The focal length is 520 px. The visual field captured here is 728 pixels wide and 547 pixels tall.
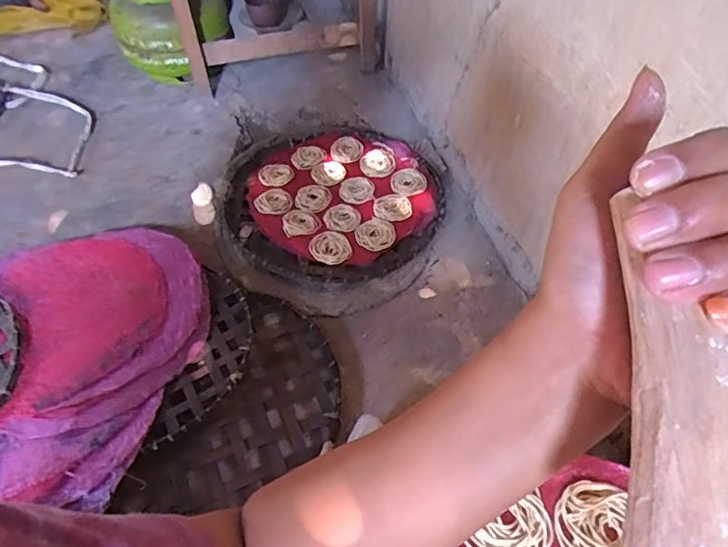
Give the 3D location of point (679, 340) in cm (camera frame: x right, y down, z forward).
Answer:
(9.2, 1.9, 15.1)

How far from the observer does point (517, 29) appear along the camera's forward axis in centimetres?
74.2

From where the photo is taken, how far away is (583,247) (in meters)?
0.199

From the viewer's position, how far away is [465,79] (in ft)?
3.047

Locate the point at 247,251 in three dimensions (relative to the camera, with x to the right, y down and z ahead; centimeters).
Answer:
(-20.0, -3.8, 89.7)

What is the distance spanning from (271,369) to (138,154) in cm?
56.0

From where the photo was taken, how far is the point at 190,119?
1.124 metres

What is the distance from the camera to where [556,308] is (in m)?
0.209

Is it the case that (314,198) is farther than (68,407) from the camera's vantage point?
Yes

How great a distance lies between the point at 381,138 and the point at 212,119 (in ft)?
1.261

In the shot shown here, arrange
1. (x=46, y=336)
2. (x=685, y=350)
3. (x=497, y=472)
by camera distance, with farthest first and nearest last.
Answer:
(x=46, y=336) → (x=497, y=472) → (x=685, y=350)

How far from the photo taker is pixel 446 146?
1034 millimetres

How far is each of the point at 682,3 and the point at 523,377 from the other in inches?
17.82

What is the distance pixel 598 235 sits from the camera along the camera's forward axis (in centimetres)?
19.6

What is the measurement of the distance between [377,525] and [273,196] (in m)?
0.793

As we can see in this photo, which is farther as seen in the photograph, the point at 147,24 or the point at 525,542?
the point at 147,24

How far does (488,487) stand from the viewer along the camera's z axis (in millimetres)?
230

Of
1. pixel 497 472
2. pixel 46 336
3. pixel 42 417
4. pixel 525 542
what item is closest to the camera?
pixel 497 472

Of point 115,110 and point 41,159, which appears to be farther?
point 115,110

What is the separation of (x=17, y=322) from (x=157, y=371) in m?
0.228

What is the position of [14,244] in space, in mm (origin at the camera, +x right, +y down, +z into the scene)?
(-593, -50, 882)

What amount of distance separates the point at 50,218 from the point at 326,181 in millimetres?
497

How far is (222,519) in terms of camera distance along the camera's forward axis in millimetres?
289
